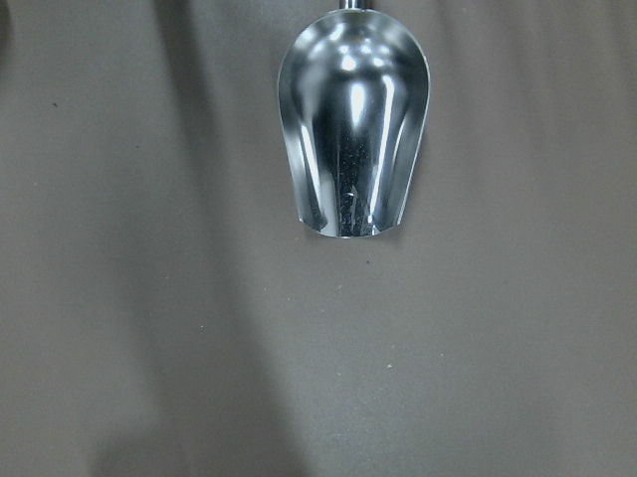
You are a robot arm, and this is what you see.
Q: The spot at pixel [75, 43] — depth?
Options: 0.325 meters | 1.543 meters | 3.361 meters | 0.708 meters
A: 0.325 meters
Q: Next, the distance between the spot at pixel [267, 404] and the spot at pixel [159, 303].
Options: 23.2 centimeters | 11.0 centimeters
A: 11.0 centimeters
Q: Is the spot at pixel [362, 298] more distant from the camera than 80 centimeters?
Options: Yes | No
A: No
